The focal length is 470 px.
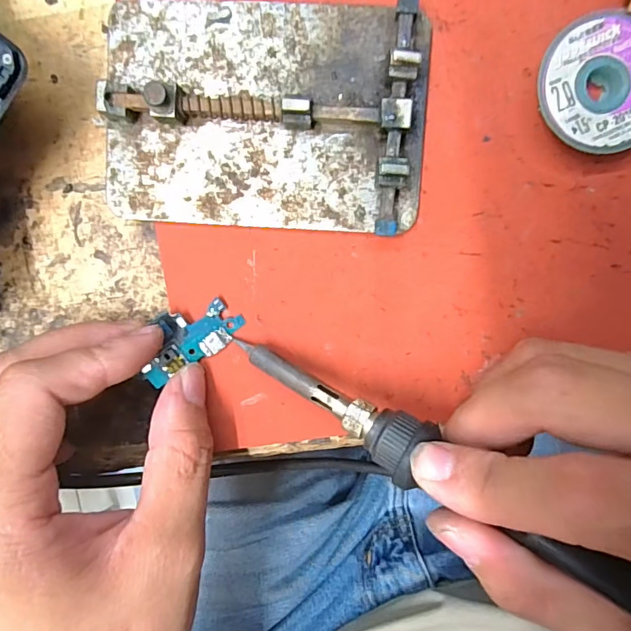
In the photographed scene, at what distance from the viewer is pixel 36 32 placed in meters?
0.183

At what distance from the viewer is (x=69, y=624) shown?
0.452 ft

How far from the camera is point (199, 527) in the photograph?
0.164 metres

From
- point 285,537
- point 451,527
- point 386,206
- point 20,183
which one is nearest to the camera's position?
point 451,527

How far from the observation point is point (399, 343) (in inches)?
7.27

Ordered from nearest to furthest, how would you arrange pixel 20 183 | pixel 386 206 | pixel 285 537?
pixel 386 206, pixel 20 183, pixel 285 537

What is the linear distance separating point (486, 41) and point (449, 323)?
10.4 centimetres

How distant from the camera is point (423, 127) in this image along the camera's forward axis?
0.173 m

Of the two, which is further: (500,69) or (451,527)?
(500,69)

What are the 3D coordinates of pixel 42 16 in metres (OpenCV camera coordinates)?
(-0.105, -0.115, 0.182)

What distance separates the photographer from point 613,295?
0.177 meters

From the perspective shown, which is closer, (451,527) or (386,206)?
(451,527)

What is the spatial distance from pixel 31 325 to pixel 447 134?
18.3cm

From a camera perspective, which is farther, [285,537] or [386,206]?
[285,537]

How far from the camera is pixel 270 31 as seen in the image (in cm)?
17.1

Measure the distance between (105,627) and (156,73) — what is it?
18.5 centimetres

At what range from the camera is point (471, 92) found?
172 mm

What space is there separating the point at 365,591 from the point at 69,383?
0.263m

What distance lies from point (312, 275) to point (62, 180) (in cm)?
10.7

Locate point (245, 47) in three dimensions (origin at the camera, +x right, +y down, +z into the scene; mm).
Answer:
(-25, -98, 172)

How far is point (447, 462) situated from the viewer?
13.7 cm

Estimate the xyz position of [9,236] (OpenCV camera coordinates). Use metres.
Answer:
(-0.125, -0.032, 0.194)

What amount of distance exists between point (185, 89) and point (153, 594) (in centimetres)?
17.2
